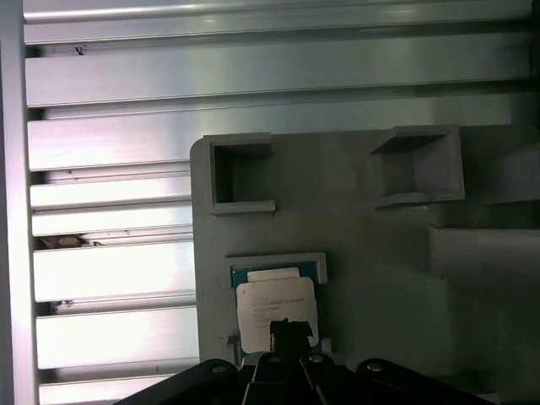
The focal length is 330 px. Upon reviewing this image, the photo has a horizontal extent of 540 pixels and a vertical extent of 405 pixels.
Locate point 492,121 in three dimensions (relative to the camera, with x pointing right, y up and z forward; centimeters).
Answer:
(14.2, 5.4, 21.0)

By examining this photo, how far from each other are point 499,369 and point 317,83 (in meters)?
0.207

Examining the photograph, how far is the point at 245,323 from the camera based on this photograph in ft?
0.595

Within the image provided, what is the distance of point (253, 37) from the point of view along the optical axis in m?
0.211

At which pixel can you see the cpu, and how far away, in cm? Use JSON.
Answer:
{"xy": [275, 299], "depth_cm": 18.2}

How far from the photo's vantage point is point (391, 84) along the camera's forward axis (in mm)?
210

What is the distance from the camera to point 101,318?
0.200 metres

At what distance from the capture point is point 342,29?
0.212 metres

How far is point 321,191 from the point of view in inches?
7.86

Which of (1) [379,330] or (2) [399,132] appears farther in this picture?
(1) [379,330]

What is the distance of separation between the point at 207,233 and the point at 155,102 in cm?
8.8

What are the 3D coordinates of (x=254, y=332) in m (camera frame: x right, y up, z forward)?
(-0.008, -0.069, 0.181)

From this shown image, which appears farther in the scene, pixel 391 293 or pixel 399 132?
pixel 391 293

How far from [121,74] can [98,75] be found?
0.015 m

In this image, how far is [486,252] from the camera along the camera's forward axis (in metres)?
0.154

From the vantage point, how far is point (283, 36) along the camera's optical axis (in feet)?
0.694

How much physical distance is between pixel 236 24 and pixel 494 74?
0.168m
